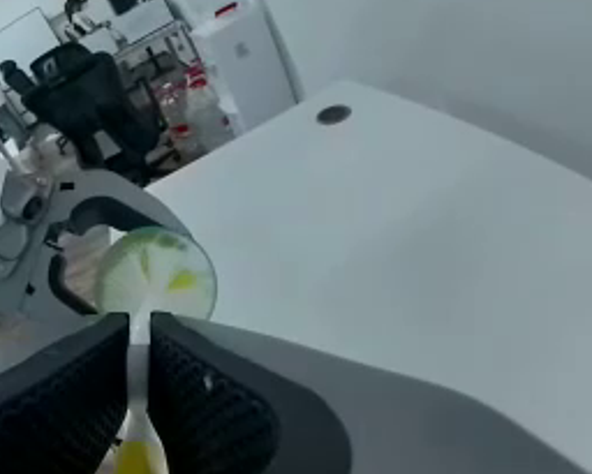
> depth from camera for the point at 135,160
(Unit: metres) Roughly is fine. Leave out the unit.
1.62
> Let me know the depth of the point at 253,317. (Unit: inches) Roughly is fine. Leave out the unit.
17
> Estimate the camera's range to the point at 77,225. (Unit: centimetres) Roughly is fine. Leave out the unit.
22
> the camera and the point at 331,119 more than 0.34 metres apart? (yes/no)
yes
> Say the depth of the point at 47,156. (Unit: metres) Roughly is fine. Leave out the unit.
3.18
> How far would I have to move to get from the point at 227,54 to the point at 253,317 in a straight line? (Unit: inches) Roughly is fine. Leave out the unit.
48
